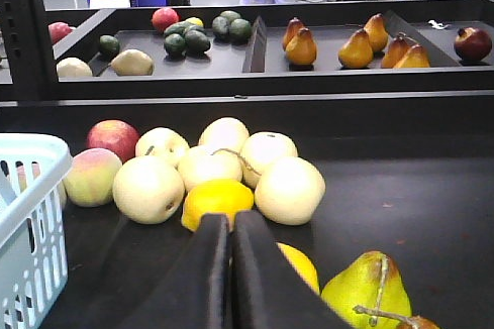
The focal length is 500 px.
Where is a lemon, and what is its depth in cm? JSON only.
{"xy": [227, 196], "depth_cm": 57.7}
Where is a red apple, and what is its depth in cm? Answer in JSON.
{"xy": [115, 135], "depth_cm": 72.6}
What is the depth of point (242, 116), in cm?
82.5
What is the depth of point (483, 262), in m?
0.536
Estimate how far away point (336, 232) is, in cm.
59.2
